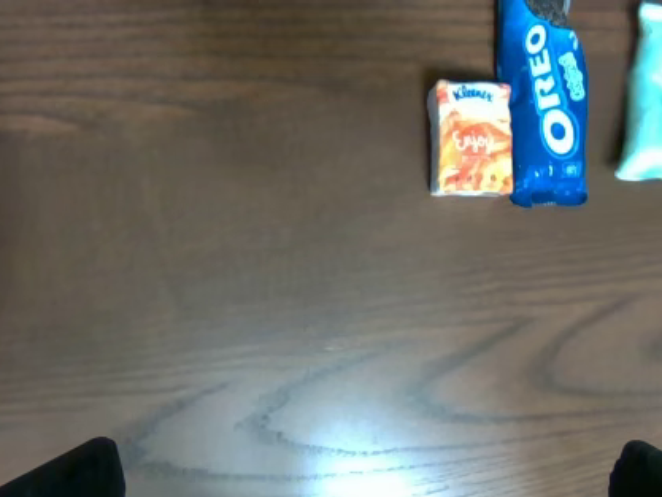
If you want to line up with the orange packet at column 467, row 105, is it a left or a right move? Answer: Right.
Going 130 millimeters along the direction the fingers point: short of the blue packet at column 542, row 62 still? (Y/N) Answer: Y.
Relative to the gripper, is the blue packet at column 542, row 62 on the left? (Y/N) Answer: N.
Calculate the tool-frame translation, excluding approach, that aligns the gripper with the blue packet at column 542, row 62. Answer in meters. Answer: Right: 0.118 meters; up: 0.056 meters.
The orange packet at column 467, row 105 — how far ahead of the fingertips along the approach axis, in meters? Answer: 0.284 meters.
